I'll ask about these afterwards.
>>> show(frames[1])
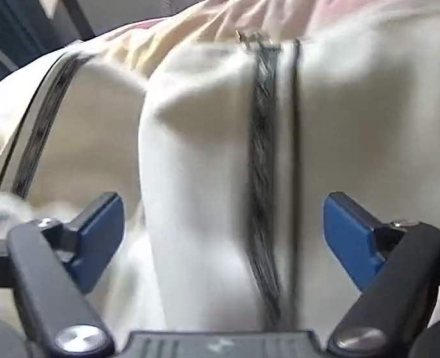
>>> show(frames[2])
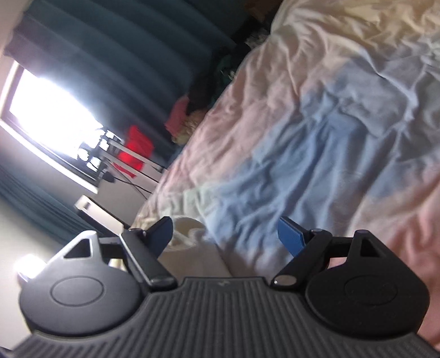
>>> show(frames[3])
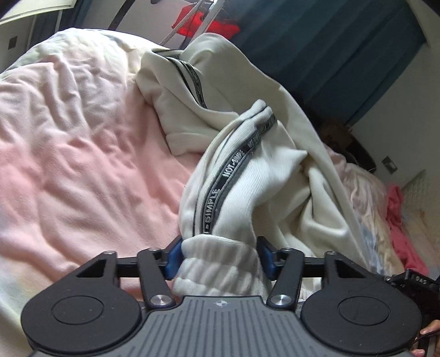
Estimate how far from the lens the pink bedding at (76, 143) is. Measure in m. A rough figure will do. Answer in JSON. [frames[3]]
{"answer_m": 0.16}

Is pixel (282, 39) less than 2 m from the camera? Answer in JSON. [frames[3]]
{"answer": true}

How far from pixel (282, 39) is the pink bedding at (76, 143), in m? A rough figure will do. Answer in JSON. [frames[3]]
{"answer_m": 1.62}

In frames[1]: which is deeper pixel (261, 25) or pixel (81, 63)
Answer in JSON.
{"answer": "pixel (261, 25)"}

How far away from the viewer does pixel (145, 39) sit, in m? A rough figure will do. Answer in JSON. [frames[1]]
{"answer_m": 0.47}

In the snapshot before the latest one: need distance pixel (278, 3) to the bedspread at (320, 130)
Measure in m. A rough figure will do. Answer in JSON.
{"answer_m": 1.32}

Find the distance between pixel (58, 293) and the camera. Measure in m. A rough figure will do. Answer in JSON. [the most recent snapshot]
{"answer_m": 0.05}

